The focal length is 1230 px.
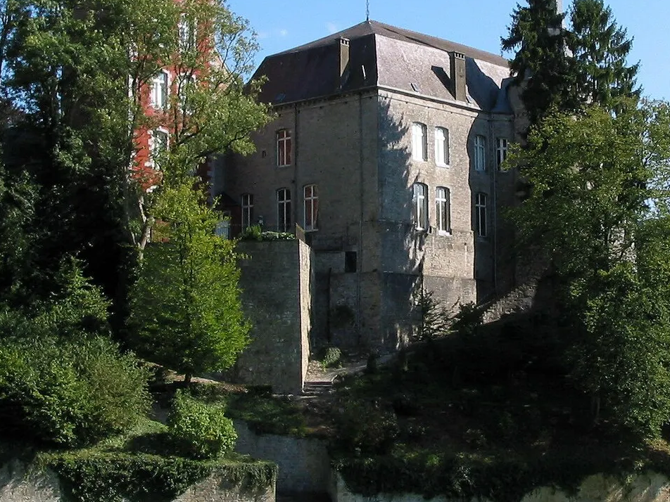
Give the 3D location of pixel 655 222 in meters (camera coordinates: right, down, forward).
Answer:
(8.94, -0.77, 33.81)

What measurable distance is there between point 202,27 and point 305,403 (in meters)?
10.8

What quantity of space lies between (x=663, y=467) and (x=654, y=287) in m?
4.71

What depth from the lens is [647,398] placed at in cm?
3171

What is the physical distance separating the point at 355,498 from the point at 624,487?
24.1 ft

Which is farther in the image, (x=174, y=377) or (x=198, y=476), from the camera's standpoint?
(x=174, y=377)

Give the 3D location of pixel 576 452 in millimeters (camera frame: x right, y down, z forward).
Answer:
(6314, 5262, 32231)

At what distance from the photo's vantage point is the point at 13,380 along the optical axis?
28.0 metres

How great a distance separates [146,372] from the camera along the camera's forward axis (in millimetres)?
30882

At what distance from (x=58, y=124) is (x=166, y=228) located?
4.88 m

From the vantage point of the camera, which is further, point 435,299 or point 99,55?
point 435,299

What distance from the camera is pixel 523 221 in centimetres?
3521

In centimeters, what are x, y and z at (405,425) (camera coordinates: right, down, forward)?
(183, 444, 3198)

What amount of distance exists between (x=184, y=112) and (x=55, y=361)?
338 inches

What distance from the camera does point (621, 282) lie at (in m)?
33.0

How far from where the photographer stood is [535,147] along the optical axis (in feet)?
119

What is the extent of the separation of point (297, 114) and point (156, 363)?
12.2 m

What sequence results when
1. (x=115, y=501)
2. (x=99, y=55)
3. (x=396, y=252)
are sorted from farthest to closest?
1. (x=396, y=252)
2. (x=99, y=55)
3. (x=115, y=501)

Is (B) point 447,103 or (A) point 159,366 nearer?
(A) point 159,366

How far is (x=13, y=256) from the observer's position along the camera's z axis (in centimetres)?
3268

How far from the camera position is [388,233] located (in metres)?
38.9

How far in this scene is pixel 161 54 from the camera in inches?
1338

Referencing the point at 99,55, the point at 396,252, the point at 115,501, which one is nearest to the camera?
the point at 115,501
